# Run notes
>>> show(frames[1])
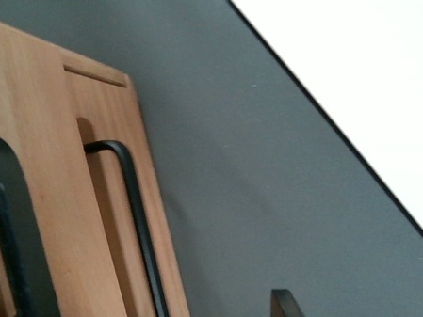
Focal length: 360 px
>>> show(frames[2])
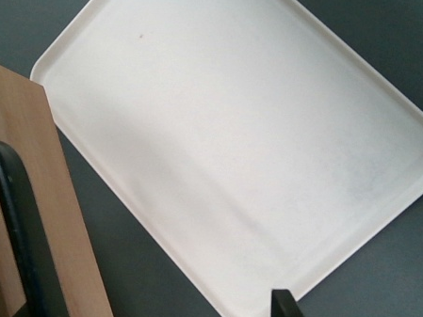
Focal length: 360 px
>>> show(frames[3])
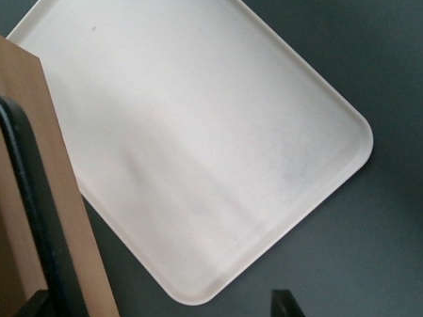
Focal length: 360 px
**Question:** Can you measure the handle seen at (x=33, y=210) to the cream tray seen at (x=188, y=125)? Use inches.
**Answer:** 10.8 inches.

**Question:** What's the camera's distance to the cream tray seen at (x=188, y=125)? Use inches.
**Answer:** 15.7 inches.

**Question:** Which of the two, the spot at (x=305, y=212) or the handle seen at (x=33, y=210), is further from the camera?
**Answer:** The spot at (x=305, y=212).

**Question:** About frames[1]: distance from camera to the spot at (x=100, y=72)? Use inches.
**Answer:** 13.0 inches.

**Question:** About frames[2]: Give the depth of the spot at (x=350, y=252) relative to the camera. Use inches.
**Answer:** 14.0 inches.

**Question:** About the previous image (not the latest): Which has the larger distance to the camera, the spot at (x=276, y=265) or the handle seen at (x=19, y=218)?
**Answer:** The spot at (x=276, y=265).

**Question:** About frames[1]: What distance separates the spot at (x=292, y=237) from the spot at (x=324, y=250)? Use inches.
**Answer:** 1.3 inches.

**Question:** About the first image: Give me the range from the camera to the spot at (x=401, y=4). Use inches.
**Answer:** 13.1 inches.

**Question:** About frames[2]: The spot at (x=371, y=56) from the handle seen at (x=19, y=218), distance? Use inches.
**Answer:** 13.9 inches.

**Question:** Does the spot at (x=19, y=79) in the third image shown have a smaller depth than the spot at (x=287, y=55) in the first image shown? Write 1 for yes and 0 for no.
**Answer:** 1

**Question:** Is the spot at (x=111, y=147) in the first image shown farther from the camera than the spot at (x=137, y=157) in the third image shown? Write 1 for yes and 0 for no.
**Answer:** 0

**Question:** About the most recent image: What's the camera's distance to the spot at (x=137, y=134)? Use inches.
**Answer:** 15.9 inches.

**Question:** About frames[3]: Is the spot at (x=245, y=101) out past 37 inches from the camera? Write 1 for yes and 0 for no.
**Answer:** 0

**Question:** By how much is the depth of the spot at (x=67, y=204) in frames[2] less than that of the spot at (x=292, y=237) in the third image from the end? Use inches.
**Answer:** 5.7 inches.

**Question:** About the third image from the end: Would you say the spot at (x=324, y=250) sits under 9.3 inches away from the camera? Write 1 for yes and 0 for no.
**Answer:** 0

